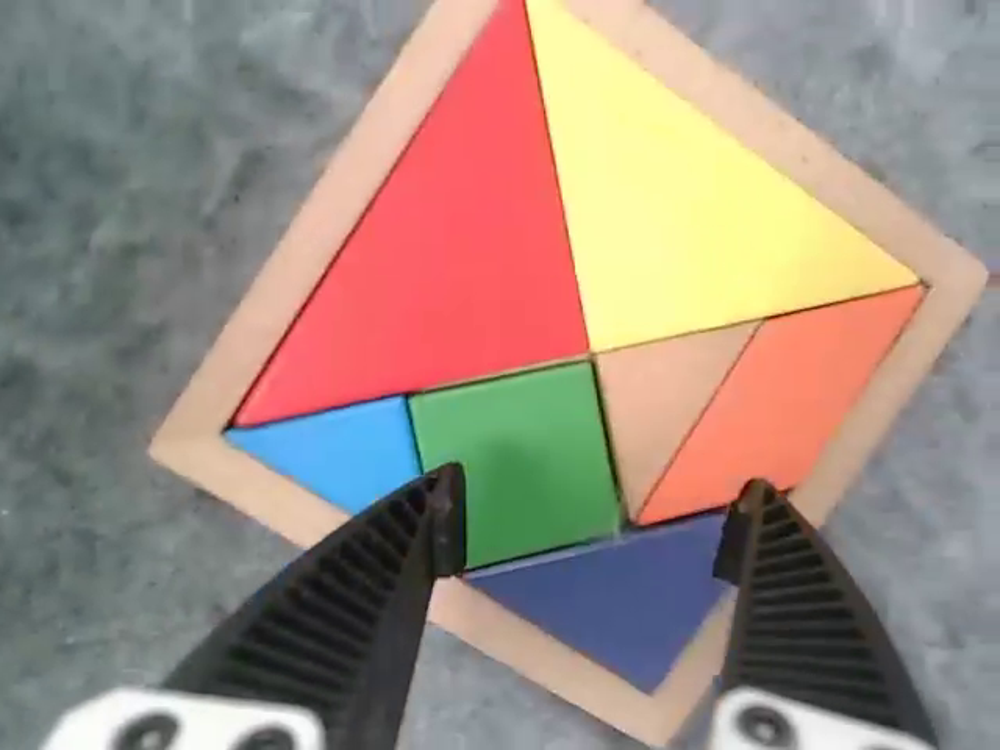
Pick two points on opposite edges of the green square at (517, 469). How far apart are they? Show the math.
Real size ≈ 3.6 cm
Endpoints: (497, 379), (537, 552)
Size in pixels = √((537 - 497)² + (552 - 379)²) = 178 px
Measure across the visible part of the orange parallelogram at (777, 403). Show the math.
Real size ≈ 2.5 cm
Endpoints: (730, 371), (828, 438)
Size in pixels = √((828 - 730)² + (438 - 371)²) = 119 px
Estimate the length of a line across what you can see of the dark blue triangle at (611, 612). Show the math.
Real size ≈ 3.1 cm
Endpoints: (594, 544), (630, 683)
Size in pixels = √((630 - 594)² + (683 - 544)²) = 144 px
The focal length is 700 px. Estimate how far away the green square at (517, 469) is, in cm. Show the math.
Depth = focal length × real size / size in pixels = 700 × 3.6 / 178 = 14.2 cm
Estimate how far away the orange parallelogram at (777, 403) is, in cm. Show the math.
Depth = focal length × real size / size in pixels = 700 × 2.5 / 119 = 14.7 cm
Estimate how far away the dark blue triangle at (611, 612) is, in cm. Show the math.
Depth = focal length × real size / size in pixels = 700 × 3.1 / 144 = 15.1 cm
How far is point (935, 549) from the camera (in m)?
0.159
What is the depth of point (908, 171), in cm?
15.0
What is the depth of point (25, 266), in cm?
13.6
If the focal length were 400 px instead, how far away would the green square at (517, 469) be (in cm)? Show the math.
Depth = focal length × real size / size in pixels = 400 × 3.6 / 178 = 8.1 cm
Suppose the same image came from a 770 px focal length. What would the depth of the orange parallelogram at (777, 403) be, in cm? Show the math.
Depth = focal length × real size / size in pixels = 770 × 2.5 / 119 = 16.2 cm
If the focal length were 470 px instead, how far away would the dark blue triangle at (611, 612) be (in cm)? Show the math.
Depth = focal length × real size / size in pixels = 470 × 3.1 / 144 = 10.1 cm
